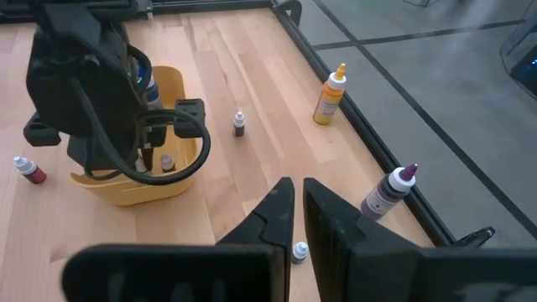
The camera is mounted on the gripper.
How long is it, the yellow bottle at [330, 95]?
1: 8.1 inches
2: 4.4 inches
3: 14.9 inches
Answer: 2
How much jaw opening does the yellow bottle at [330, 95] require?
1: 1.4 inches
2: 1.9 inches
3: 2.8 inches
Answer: 1
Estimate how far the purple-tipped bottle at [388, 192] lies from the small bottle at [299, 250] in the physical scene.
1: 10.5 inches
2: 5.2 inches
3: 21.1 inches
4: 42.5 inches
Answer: 2
